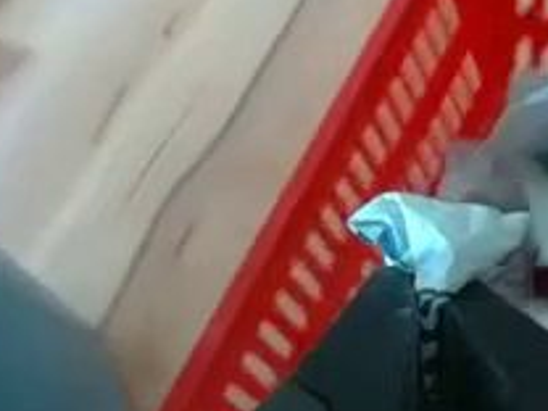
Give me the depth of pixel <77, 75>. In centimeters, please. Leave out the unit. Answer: 28.6
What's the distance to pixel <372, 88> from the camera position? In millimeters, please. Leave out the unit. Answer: 186
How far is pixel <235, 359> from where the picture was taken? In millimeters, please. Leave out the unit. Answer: 168
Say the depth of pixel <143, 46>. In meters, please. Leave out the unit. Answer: 0.283
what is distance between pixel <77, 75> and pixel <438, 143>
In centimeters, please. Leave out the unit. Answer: 13.0
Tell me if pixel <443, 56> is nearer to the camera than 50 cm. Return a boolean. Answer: true
